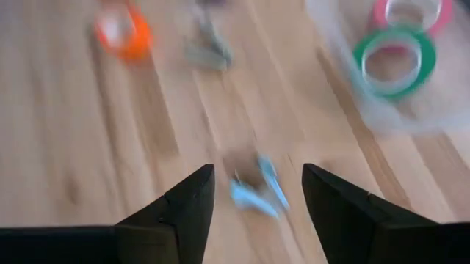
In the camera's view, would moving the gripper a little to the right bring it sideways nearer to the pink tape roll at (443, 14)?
yes
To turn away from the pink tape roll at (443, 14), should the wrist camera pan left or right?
left
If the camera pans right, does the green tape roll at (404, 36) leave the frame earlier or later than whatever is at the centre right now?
later
